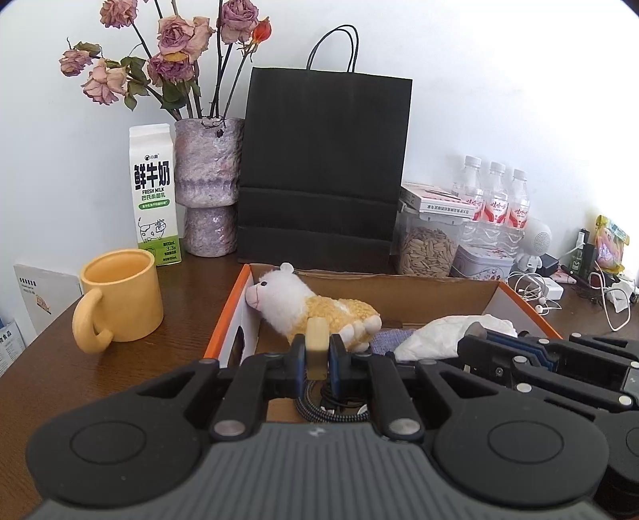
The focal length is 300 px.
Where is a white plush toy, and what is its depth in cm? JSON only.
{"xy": [284, 300], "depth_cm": 27.2}
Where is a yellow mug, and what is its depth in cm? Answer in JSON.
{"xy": [120, 304], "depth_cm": 25.8}
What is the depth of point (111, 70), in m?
0.276
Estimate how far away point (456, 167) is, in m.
0.522
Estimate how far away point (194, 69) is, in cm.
32.1
